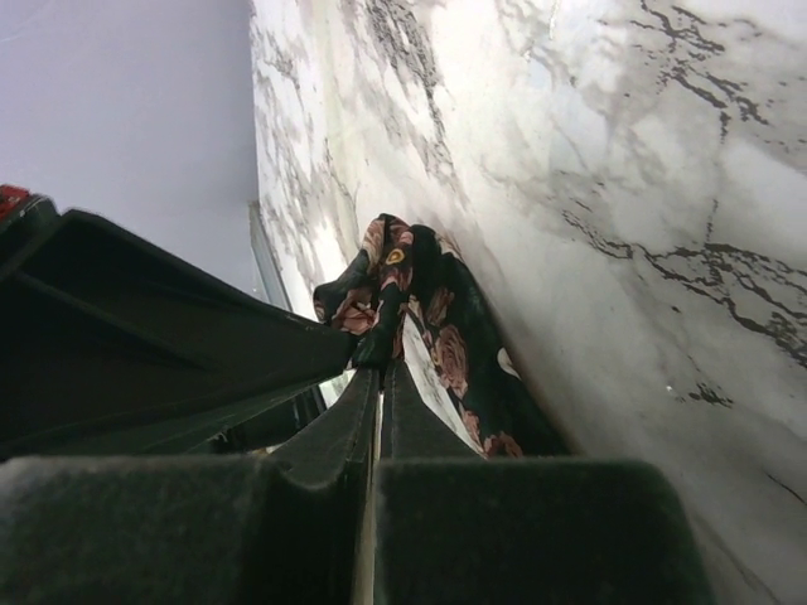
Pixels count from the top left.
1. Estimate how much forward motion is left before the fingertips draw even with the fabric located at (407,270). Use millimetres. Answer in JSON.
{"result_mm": 28}
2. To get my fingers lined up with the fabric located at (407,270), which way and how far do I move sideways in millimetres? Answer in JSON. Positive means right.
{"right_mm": 7}
